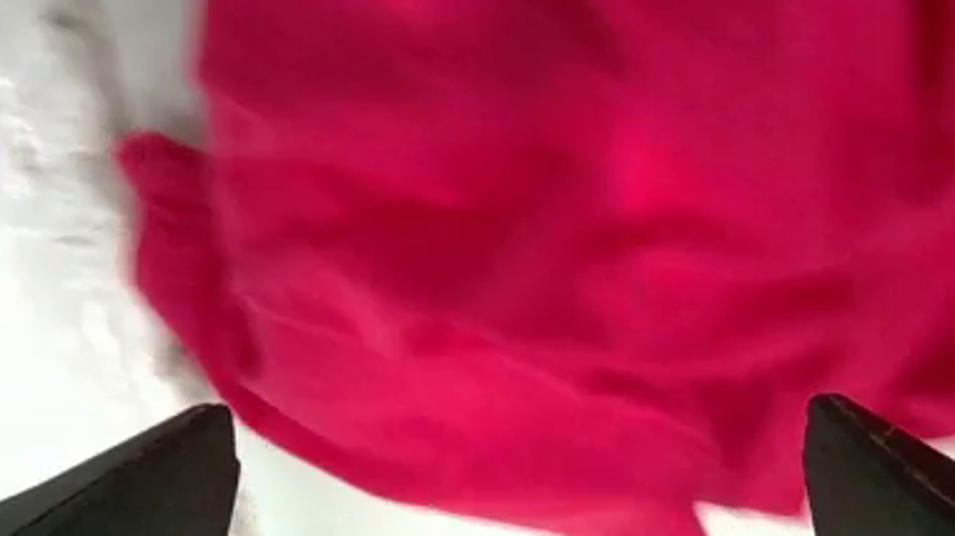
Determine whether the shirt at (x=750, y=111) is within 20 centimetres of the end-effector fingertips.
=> yes
